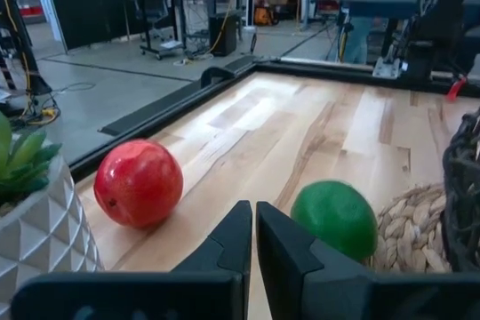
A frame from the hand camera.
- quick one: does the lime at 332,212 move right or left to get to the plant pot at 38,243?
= left
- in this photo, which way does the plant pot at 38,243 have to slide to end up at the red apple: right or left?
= right
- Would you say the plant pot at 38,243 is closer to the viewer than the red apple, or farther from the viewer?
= closer
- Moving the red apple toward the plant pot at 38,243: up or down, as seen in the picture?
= down
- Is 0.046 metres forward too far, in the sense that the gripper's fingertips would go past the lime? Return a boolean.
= false
